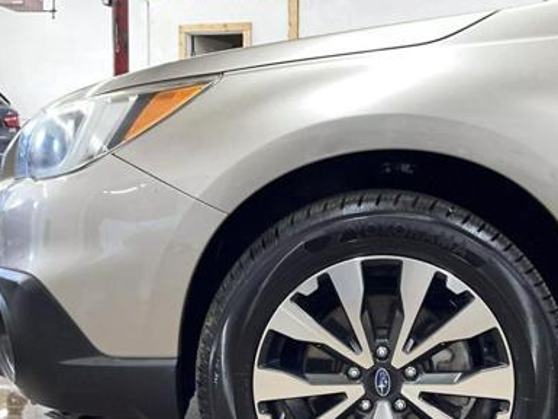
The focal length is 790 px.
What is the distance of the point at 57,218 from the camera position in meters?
1.67

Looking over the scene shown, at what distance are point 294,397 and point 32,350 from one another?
0.55 meters

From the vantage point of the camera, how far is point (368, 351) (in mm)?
1588

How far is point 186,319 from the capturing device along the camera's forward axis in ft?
5.58

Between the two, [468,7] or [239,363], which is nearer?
[239,363]

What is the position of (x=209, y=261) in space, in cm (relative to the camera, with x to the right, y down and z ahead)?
(-15, 11, 171)

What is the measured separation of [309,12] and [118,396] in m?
7.55

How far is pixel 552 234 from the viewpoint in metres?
1.69

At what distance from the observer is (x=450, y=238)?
1550mm

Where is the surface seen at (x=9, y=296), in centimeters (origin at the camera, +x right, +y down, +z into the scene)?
(-56, 18, 170)

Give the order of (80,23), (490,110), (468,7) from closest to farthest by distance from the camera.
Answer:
(490,110) < (468,7) < (80,23)

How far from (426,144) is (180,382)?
71 cm

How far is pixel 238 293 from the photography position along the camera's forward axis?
5.23 feet

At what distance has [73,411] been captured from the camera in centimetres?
171

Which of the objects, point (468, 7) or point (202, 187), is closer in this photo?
point (202, 187)

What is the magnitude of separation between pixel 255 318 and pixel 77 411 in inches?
17.6

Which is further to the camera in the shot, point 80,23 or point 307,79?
point 80,23

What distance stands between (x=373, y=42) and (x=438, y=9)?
276 inches

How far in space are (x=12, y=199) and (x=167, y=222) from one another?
41cm

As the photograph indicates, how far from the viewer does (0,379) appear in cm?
304

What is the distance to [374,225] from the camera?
1569 millimetres

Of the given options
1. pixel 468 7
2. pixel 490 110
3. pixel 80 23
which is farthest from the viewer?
pixel 80 23

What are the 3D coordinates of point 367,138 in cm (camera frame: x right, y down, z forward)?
(17, -14, 155)
